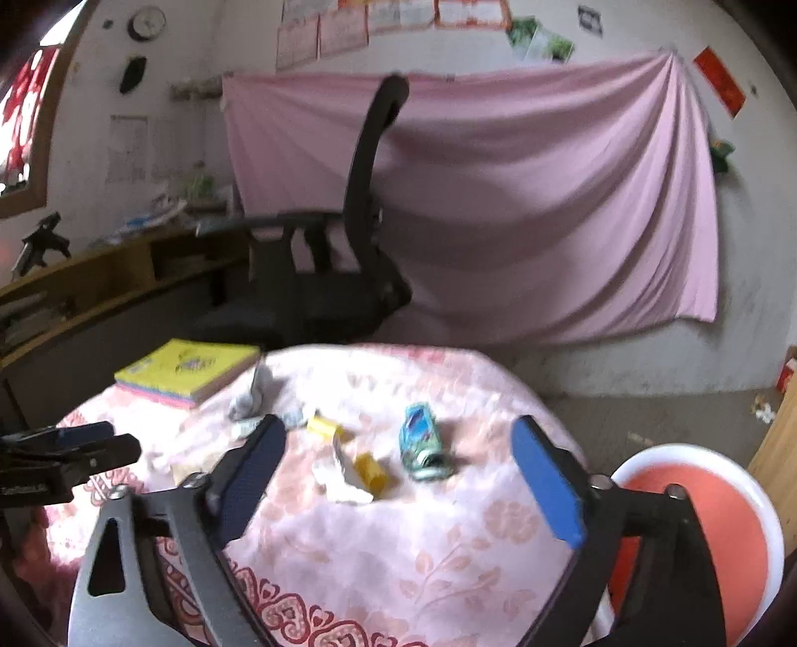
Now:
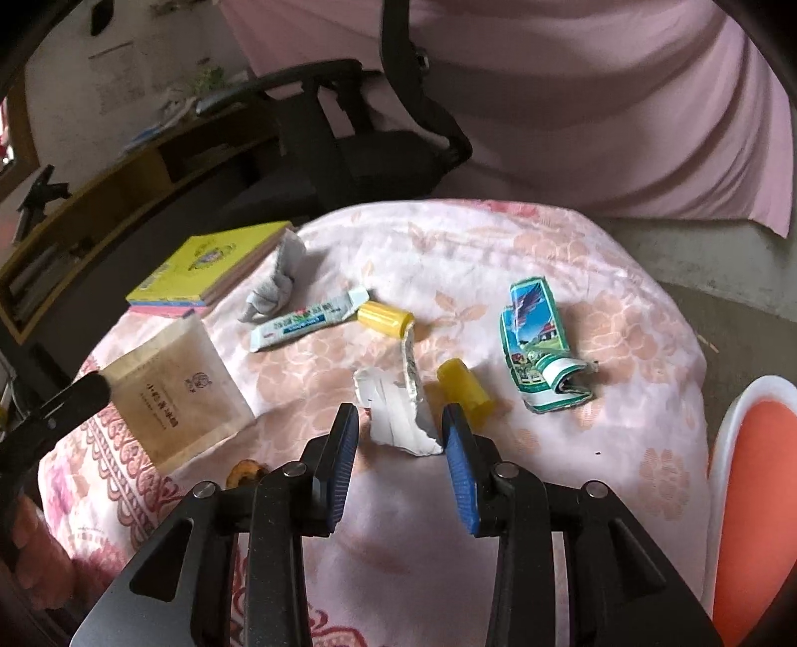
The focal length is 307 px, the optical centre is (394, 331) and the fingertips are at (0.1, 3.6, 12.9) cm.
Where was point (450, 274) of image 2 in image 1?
[370, 401]
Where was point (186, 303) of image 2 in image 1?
[175, 395]
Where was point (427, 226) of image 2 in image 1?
[358, 367]
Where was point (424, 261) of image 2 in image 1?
[354, 392]
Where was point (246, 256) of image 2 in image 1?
[226, 371]
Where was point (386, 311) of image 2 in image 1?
[325, 423]
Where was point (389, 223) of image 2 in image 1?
[332, 364]
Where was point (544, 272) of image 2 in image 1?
[431, 400]
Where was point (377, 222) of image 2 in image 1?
[324, 362]
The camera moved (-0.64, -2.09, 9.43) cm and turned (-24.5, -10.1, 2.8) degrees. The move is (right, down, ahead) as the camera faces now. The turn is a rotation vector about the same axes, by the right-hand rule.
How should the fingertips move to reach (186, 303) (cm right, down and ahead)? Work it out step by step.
Same point in image 1: (175, 395)
Lens distortion: too large to triangulate
Depth ~ 22.4 cm
Right of the camera ~ -18.3 cm
Down from the camera ~ -2.5 cm
From the fingertips = (right, down, depth) - fingertips = (-18.3, -2.5, 22.4) - (0.1, 3.6, 12.9) = (-18.4, -6.1, 9.5) cm
Is that point where the fingertips would close? no
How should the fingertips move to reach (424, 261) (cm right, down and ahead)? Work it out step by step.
Same point in image 1: (354, 392)
Lens distortion: too large to triangulate
Depth ~ 19.4 cm
Right of the camera = (x - centre x) * depth / focal length = (424 - 394) * 19.4 / 307 = 1.9 cm
Down from the camera = (y - centre y) * depth / focal length = (261 - 331) * 19.4 / 307 = -4.4 cm
From the fingertips = (right, down, depth) - fingertips = (1.9, -4.4, 19.4) - (0.1, 3.6, 12.9) = (1.8, -8.0, 6.5) cm
Is that point where the fingertips would close? no
